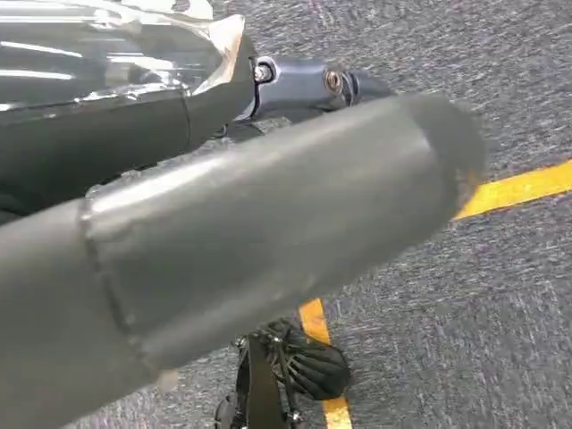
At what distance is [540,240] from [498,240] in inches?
0.71

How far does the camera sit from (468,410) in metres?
0.176

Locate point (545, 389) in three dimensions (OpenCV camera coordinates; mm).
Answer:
(120, 81, 164)

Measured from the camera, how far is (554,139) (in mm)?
163

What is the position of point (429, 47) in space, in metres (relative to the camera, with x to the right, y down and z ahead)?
(0.070, -0.082, 0.182)

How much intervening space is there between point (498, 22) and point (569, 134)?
6.2cm

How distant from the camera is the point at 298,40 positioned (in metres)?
0.205

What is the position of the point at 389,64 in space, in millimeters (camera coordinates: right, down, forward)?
(52, -75, 188)

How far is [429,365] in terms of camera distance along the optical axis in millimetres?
183

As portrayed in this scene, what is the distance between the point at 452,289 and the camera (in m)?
0.179

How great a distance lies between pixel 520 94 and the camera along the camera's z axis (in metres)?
0.168

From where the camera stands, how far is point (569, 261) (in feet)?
0.528

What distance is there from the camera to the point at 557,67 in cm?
16.2

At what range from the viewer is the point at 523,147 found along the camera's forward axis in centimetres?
16.8

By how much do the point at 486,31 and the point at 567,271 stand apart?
0.118 metres

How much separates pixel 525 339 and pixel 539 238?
0.157 feet

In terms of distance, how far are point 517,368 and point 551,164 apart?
97mm

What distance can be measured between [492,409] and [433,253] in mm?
79
